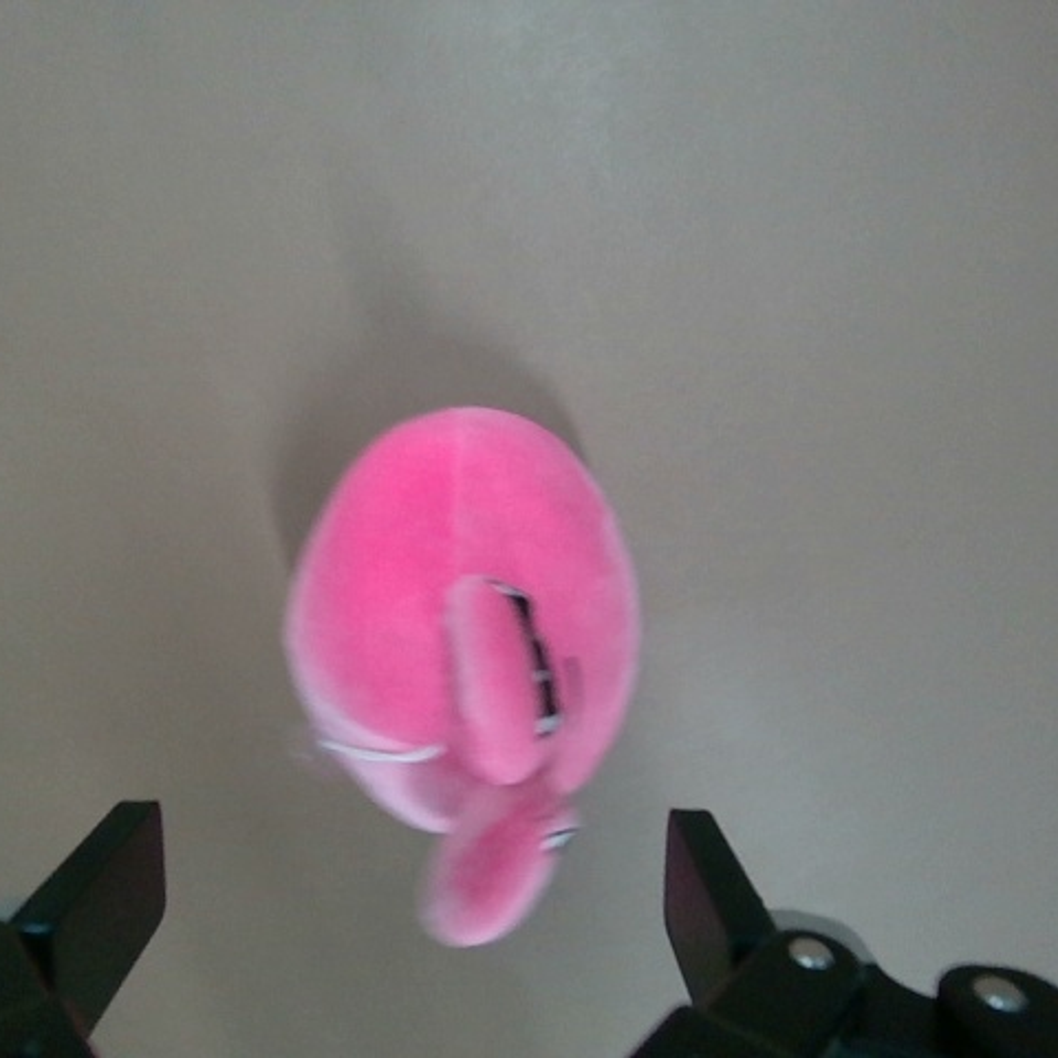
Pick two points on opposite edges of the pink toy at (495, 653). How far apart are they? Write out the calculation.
Actual span: about 13.3 cm
Edge pixels: (329, 749), (631, 576)
Span in pixels = sqrt((631 - 329)^2 + (749 - 576)^2) = 348 px
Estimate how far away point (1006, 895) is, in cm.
44.4
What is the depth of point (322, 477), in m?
0.416
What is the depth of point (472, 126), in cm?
37.1
